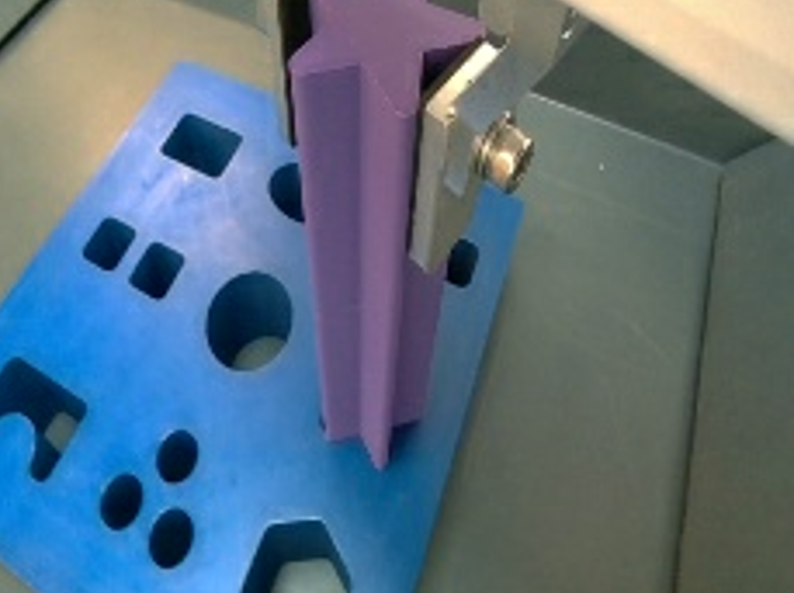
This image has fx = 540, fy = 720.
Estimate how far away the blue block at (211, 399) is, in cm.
25.8
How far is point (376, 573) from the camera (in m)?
0.214
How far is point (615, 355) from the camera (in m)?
0.306
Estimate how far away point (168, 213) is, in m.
0.298
